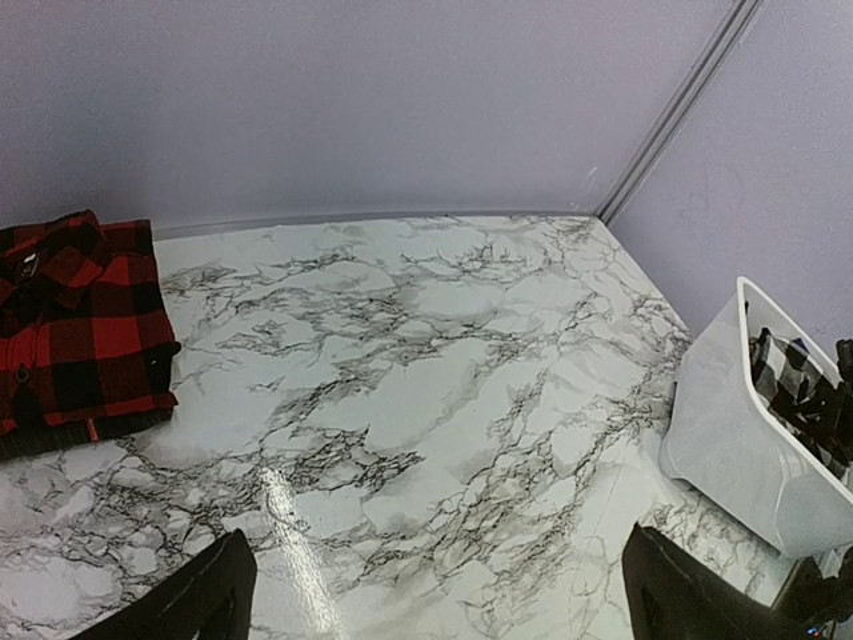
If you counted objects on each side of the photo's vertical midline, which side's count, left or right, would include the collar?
left
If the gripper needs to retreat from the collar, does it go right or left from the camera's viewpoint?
right
